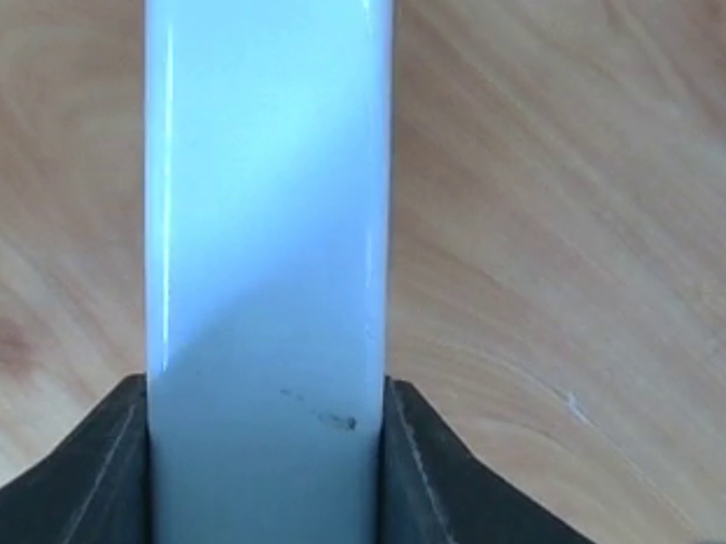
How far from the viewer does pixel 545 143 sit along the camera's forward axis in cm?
20.6

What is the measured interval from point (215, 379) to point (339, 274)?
1.9cm

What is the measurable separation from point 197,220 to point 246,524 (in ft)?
0.12

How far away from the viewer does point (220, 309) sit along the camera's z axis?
11.3 cm

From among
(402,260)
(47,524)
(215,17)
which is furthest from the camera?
(402,260)

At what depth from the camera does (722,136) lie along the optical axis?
0.669ft

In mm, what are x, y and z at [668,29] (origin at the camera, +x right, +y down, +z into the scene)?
(58, -47, 199)

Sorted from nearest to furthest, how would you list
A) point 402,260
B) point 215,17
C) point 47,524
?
point 47,524 < point 215,17 < point 402,260

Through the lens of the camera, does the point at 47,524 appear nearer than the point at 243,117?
Yes

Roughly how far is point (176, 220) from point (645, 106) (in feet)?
0.40

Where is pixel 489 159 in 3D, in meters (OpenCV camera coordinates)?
(0.025, -0.023, 0.207)

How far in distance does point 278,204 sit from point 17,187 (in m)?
0.12

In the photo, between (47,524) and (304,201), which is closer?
(47,524)

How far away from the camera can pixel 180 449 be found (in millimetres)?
115

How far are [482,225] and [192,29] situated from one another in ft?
0.37

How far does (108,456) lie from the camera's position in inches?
4.20

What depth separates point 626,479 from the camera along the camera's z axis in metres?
0.22

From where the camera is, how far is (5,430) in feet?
0.75

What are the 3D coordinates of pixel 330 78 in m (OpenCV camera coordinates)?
(-0.004, -0.021, 0.111)

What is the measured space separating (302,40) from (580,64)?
0.10 metres

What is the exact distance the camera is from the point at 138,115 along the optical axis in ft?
0.68

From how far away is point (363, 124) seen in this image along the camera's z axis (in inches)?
4.41
